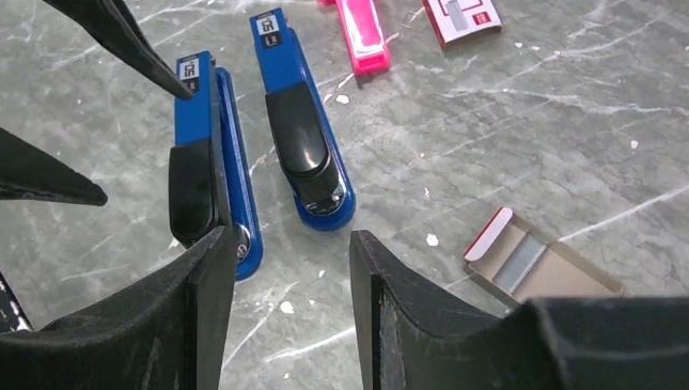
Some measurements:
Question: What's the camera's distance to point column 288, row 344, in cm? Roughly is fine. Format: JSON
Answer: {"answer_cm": 27}

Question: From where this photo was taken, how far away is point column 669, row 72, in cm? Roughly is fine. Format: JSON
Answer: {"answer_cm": 29}

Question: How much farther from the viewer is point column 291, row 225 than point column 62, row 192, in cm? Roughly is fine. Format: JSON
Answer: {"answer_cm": 10}

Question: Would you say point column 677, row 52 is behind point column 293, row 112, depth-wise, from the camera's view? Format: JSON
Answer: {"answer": true}

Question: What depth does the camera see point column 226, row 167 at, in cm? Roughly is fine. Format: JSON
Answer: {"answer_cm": 29}

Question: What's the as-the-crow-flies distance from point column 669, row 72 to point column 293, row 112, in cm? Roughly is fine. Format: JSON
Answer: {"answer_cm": 23}

